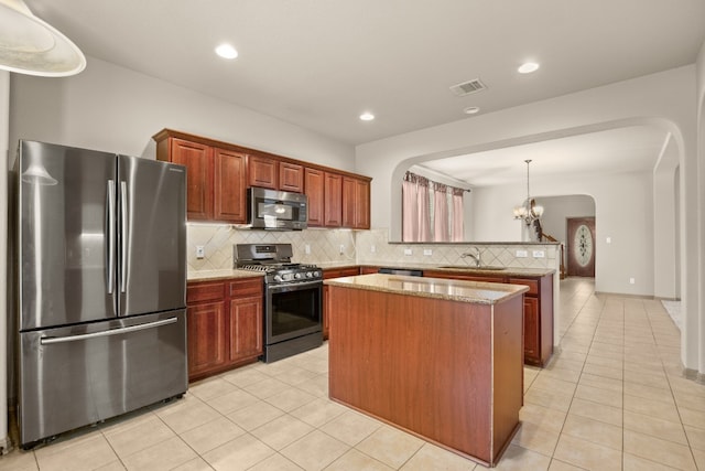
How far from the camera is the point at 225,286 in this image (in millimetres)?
3283

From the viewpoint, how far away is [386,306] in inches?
93.0

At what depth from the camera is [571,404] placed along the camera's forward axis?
268 centimetres

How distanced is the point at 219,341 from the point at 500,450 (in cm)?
243

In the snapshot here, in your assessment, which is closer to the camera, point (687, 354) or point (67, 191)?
point (67, 191)

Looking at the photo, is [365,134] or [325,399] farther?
[365,134]

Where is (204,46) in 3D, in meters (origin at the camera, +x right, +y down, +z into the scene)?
(-1.20, -1.53, 2.84)

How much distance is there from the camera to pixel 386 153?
5387mm

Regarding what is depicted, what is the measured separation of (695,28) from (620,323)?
4.06 metres

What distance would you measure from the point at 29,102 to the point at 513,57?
3.93 metres

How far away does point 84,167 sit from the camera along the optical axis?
7.56 ft

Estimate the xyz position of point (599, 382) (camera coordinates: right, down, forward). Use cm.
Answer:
(219, 130, 309)

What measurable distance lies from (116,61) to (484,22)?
3071 millimetres

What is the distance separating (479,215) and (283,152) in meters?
7.17

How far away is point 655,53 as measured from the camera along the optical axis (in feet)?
9.70

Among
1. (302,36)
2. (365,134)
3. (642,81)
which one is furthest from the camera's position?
(365,134)

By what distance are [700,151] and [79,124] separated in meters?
5.30

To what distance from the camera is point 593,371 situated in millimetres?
3354

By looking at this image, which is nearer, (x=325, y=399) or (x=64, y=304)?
(x=64, y=304)

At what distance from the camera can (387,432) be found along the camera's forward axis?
2.28 m

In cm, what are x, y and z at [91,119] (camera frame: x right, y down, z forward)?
(-223, -99, 299)

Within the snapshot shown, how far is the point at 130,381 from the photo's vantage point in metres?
2.49

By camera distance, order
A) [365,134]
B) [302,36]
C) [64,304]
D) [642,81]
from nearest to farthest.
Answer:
[64,304]
[302,36]
[642,81]
[365,134]
